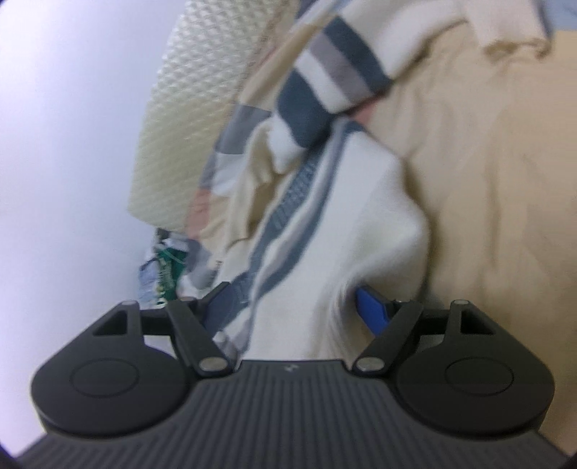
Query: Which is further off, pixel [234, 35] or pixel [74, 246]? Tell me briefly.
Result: Pixel [74, 246] lies farther out.
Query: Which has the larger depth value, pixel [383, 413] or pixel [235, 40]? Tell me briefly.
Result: Pixel [235, 40] is deeper.
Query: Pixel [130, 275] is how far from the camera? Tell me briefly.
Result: Looks like 61.5 inches.
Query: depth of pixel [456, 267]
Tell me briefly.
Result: Somewhere near 6.0 inches.
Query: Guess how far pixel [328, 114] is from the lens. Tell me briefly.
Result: It's about 13.2 inches away.
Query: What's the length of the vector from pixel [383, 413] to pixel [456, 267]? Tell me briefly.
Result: That's roughly 5.7 inches.
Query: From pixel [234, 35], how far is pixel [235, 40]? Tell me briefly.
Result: Roughly 0.8 inches in a straight line.
